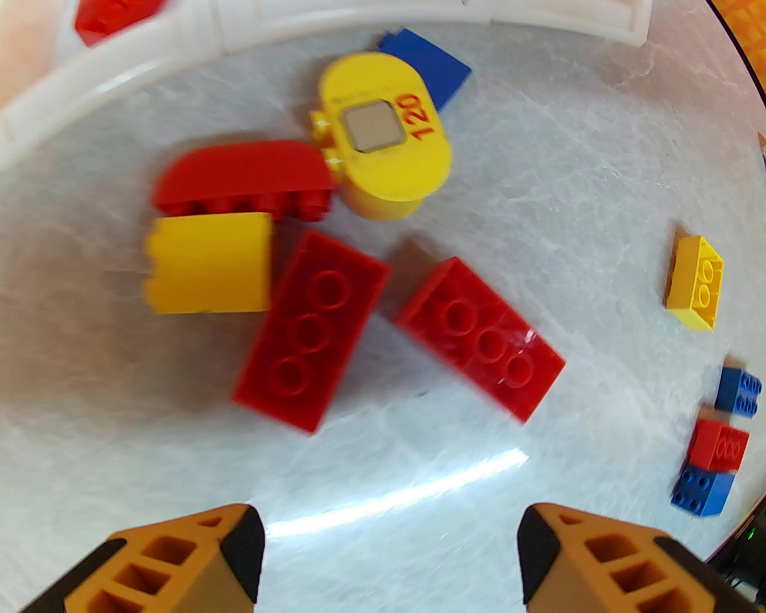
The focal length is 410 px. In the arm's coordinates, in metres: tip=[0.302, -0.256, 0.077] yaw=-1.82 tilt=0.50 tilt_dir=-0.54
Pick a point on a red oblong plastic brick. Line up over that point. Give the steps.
Red oblong plastic brick: at (277, 177)
Spot straight below the gripper: (333, 436)
Error right in the picture ≈ -0.021 m
Error up in the picture ≈ 0.092 m
Picture right, in the arm's axes = (cos(yaw), sin(yaw)) = (cos(-1.82), sin(-1.82)) = (-0.247, -0.969)
Picture up, in the arm's axes = (-sin(yaw), cos(yaw)) = (0.969, -0.247)
Move = error right × picture right + error up × picture up = -0.021 × (-0.247, -0.969) + 0.092 × (0.969, -0.247) = (0.094, -0.002) m
New position = tip + move = (0.302, -0.256) + (0.094, -0.002) = (0.396, -0.258) m
Distance to move = √(0.094² + (-0.002)²) = 0.094 m
Lined up before moving (within 0.02 m)? 0.094 ≥ 0.02, so no
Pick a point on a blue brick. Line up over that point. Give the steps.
Blue brick: at (443, 73)
Spot straight below the gripper: (333, 436)
Error right in the picture ≈ 0.042 m
Error up in the picture ≈ 0.153 m
Picture right, in the arm's axes = (cos(yaw), sin(yaw)) = (cos(-1.82), sin(-1.82)) = (-0.247, -0.969)
Picture up, in the arm's axes = (-sin(yaw), cos(yaw)) = (0.969, -0.247)
Move = error right × picture right + error up × picture up = 0.042 × (-0.247, -0.969) + 0.153 × (0.969, -0.247) = (0.138, -0.078) m
New position = tip + move = (0.302, -0.256) + (0.138, -0.078) = (0.440, -0.334) m
Distance to move = √(0.138² + (-0.078)²) = 0.159 m
Lined up before moving (within 0.02 m)? 0.159 ≥ 0.02, so no
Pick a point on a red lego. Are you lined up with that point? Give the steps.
Red lego: at (456, 313)
Spot straight below the gripper: (333, 436)
Error right in the picture ≈ 0.042 m
Error up in the picture ≈ 0.049 m
Picture right, in the arm's axes = (cos(yaw), sin(yaw)) = (cos(-1.82), sin(-1.82)) = (-0.247, -0.969)
Picture up, in the arm's axes = (-sin(yaw), cos(yaw)) = (0.969, -0.247)
Move = error right × picture right + error up × picture up = 0.042 × (-0.247, -0.969) + 0.049 × (0.969, -0.247) = (0.037, -0.053) m
New position = tip + move = (0.302, -0.256) + (0.037, -0.053) = (0.339, -0.309) m
Distance to move = √(0.037² + (-0.053)²) = 0.065 m
Lined up (within 0.02 m)? 0.065 ≥ 0.02, so no
